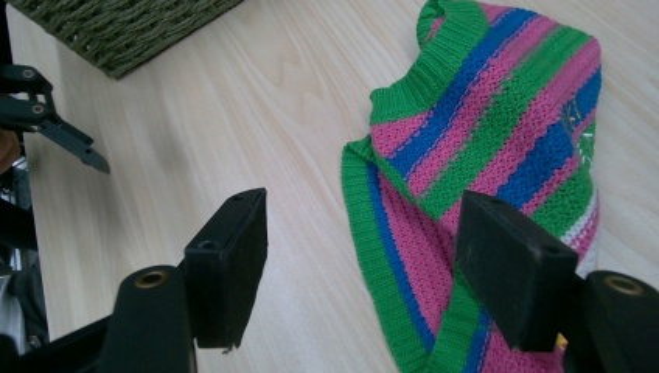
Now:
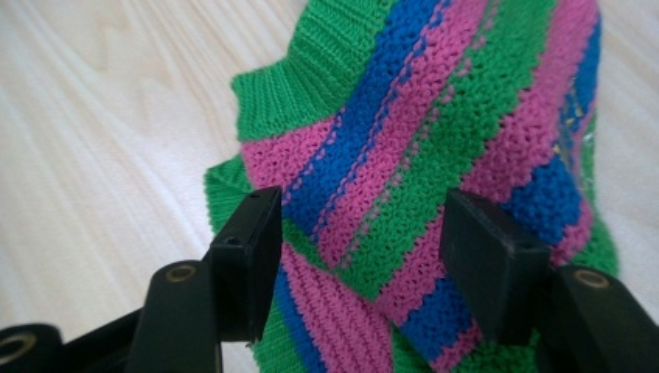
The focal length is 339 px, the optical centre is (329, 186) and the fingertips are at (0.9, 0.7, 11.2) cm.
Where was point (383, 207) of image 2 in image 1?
[452, 164]
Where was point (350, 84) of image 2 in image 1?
[443, 87]
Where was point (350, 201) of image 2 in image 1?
[432, 160]
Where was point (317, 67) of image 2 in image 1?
[426, 78]
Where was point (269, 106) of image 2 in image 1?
[390, 105]
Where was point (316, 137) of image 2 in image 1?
[415, 123]
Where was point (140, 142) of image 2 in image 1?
[298, 128]
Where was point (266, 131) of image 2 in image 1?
[386, 118]
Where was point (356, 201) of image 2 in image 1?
[435, 160]
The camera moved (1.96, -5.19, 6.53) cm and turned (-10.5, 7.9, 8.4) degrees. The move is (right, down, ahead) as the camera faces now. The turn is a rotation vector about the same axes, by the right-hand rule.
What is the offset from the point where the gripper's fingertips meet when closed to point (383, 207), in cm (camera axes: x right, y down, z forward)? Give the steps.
Same point in image 1: (452, 164)
Lens distortion: small
With the camera's turn undone = (452, 164) rotated by (10.5, -7.9, -8.4) degrees = (396, 88)
Shift in y = 88 − 207 = -119 px
Pixels from centre = 88 − 186 = -98 px
Depth = (focal length × move down − pixels from centre × move ahead) / shift = (339 × (-5.19) − (-98) × 6.53) / (-119) = (-1759.41 − (-639.94)) / (-119) = -1119.47 / (-119) = 9.4 cm
Right of the camera = (x − centre x) × depth / focal length = (383 − 329) × 9.4 / 339 = 1.5 cm
Down from the camera = (y − centre y) × depth / focal length = (207 − 186) × 9.4 / 339 = 0.6 cm
Offset = (right, down, depth) − fingertips = (1.5, 0.6, 9.4) − (0.9, 0.7, 11.2) = (0.6, -0.1, -1.8) cm
Is that point where the fingertips would close? yes
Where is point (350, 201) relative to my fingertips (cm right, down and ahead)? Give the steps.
Same point in image 1: (432, 160)
Lens distortion: small
With the camera's turn undone = (432, 160) rotated by (10.5, -7.9, -8.4) degrees = (376, 86)
Shift in y = 86 − 201 = -115 px
Pixels from centre = 86 − 186 = -100 px
Depth = (focal length × move down − pixels from centre × move ahead) / shift = (339 × (-5.19) − (-100) × 6.53) / (-115) = (-1759.41 − (-653)) / (-115) = -1106.41 / (-115) = 9.6 cm
Right of the camera = (x − centre x) × depth / focal length = (350 − 329) × 9.6 / 339 = 0.6 cm
Down from the camera = (y − centre y) × depth / focal length = (201 − 186) × 9.6 / 339 = 0.4 cm
Offset = (right, down, depth) − fingertips = (0.6, 0.4, 9.6) − (0.9, 0.7, 11.2) = (-0.3, -0.3, -1.6) cm
Is that point where the fingertips would close? yes
